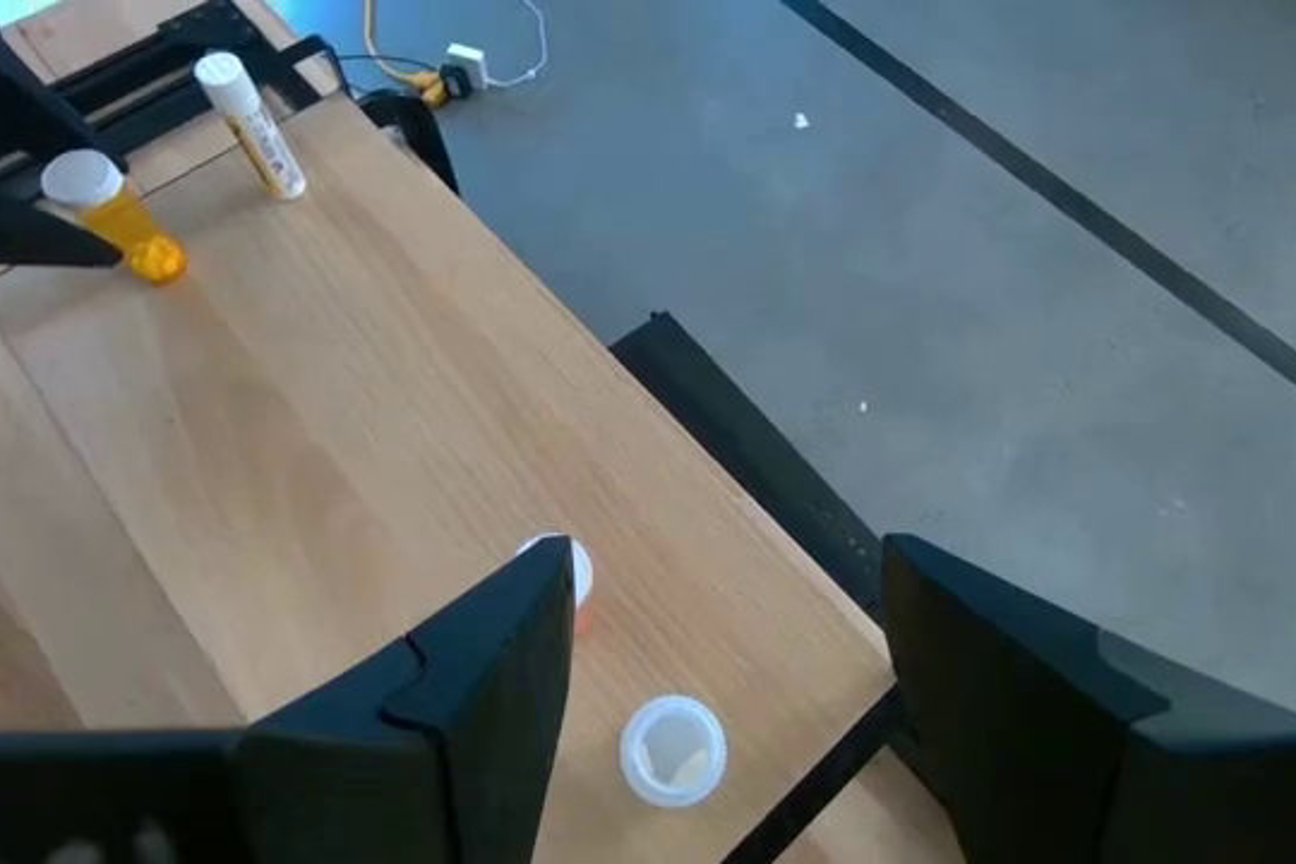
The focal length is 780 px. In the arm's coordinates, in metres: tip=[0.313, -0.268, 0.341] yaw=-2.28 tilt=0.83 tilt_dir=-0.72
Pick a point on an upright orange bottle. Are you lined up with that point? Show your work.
Upright orange bottle: pixel (111, 219)
Where the gripper would land if lowered vertically: (691, 706)
Offset right in the image ≈ -0.242 m
Offset up in the image ≈ 0.192 m
Image right, in the arm's axes = (cos(yaw), sin(yaw)) = (cos(-2.28), sin(-2.28)) = (-0.651, -0.759)
Image up, in the arm's axes = (-sin(yaw), cos(yaw)) = (0.759, -0.651)
Move = offset right · image right + offset up · image up = -0.242 · (-0.651, -0.759) + 0.192 · (0.759, -0.651) = (0.303, 0.059) m
Target = tip + move = (0.313, -0.268) + (0.303, 0.059) = (0.616, -0.209) m
Distance to move = √(0.303² + 0.059²) = 0.309 m
Lined up (within 0.02 m)? 0.309 ≥ 0.02, so no
